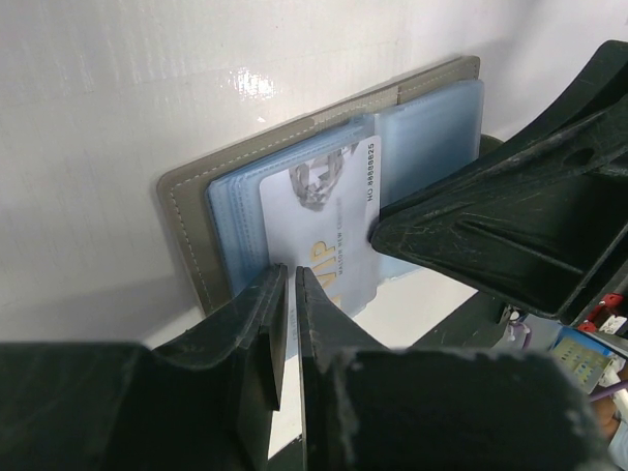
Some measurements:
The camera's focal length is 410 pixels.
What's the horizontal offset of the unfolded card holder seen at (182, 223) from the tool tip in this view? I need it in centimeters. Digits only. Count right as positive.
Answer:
-3.3
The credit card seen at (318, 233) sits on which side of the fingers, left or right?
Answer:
right
